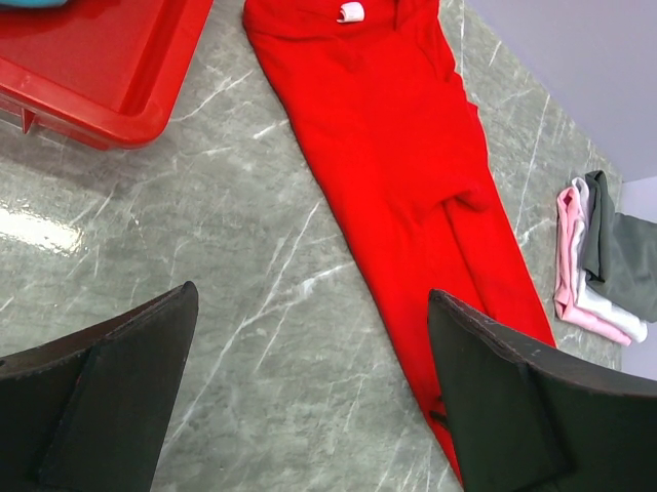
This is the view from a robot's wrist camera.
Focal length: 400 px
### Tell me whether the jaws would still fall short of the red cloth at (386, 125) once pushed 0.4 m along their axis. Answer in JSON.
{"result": false}

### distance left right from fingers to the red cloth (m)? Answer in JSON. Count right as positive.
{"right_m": 0.062}

